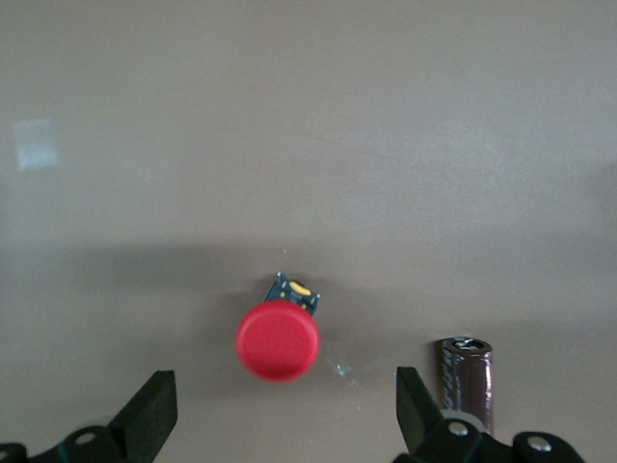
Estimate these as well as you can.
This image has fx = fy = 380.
Find the distance between the capacitor and the camera.
Options: 0.234 m | 0.506 m | 0.108 m | 1.091 m
Answer: 0.234 m
Do you need to move left to be aligned with the capacitor?
Options: No | Yes
Answer: No
Which way should you move, and how far in each direction, so you point directly at the red button?
Answer: Left: 0.006 m, up: 0.011 m
I want to know how far the red button is from the camera.
Options: 0.257 m | 0.124 m | 0.179 m | 0.086 m
Answer: 0.179 m
